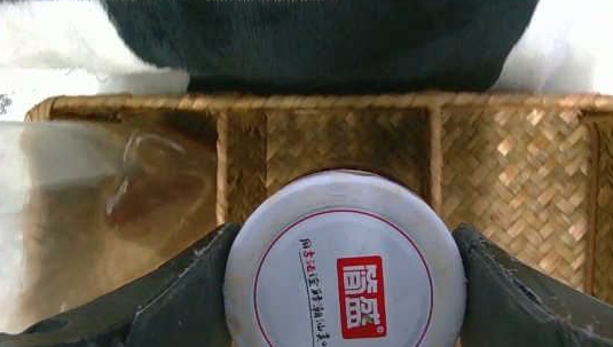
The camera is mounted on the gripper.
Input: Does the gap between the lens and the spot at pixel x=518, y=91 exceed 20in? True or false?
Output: False.
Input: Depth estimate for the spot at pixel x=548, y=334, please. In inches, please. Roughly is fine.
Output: 3in.
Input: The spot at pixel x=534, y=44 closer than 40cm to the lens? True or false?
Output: True.
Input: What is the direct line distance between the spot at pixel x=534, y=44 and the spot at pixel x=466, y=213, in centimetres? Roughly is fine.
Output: 9cm.
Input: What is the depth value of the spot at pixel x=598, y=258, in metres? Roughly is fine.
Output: 0.22m.
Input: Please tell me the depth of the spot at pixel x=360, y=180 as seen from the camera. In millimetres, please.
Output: 122mm.
